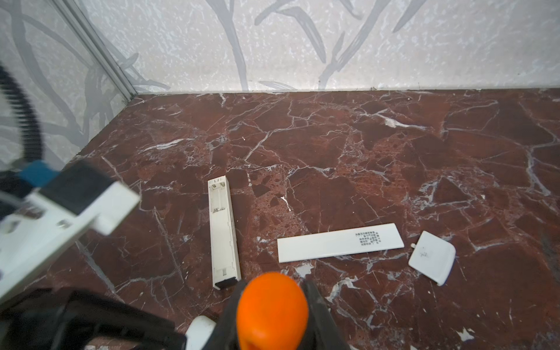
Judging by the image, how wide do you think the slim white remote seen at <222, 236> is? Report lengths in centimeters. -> About 3.5 cm
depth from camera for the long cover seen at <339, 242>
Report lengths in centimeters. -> About 24.8 cm
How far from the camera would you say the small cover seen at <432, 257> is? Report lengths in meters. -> About 0.222 m
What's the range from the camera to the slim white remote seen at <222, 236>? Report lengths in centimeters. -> About 25.7 cm
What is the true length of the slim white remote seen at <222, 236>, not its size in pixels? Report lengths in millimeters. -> About 150 mm
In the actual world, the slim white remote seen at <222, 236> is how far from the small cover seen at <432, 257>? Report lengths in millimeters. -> About 248 mm
